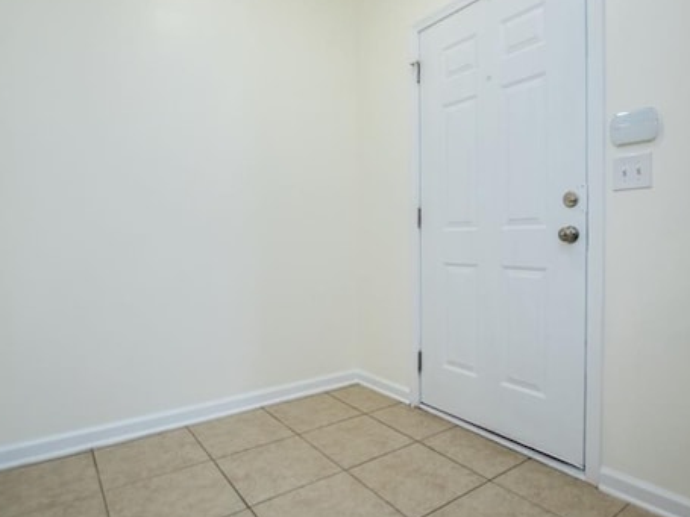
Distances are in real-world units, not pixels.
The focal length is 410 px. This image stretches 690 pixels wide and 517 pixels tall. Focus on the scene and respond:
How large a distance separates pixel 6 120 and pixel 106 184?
438mm

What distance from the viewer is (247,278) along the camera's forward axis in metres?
2.45

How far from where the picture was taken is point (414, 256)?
2397mm

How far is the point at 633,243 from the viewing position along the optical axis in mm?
1446

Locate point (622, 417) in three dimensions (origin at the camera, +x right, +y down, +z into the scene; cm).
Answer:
(104, 59, 149)

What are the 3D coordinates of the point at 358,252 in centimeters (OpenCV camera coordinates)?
(10, -4, 283)

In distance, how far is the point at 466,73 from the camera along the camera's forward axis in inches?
80.5

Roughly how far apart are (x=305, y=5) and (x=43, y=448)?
277cm

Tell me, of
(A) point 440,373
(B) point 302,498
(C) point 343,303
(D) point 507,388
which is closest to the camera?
(B) point 302,498

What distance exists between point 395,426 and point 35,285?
6.00 feet

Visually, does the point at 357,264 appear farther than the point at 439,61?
Yes

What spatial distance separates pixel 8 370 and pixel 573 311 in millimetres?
2416

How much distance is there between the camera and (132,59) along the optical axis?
2077mm

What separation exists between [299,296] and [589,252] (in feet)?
5.42

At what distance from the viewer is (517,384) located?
73.2 inches

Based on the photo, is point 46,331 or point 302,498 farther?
point 46,331

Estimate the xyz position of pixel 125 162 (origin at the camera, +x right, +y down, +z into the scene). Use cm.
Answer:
(-108, -47, 208)

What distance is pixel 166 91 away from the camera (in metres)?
2.16

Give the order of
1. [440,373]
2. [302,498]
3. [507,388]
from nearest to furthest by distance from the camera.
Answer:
[302,498], [507,388], [440,373]

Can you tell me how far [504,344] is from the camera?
191 cm

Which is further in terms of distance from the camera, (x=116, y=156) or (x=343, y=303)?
(x=343, y=303)

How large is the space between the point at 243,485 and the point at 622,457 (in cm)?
145

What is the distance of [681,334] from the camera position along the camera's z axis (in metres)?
1.34
